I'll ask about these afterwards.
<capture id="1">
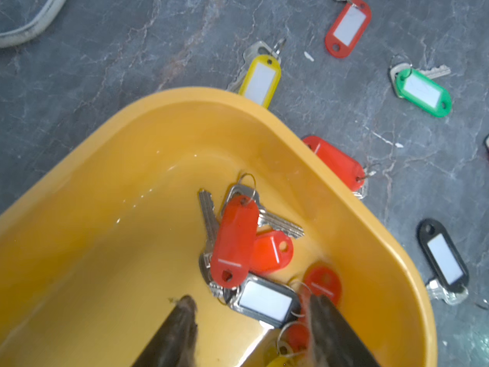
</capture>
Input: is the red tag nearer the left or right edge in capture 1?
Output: right
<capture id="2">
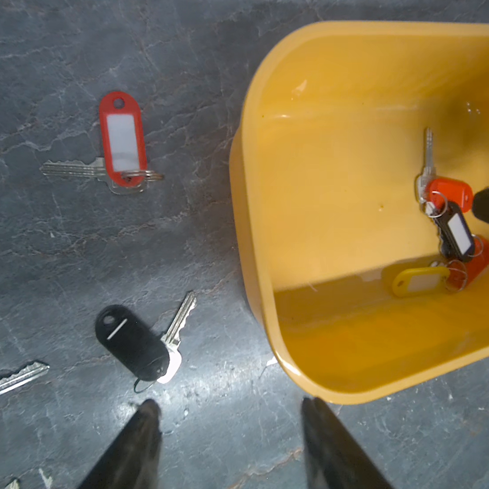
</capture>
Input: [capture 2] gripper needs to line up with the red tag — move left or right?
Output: left
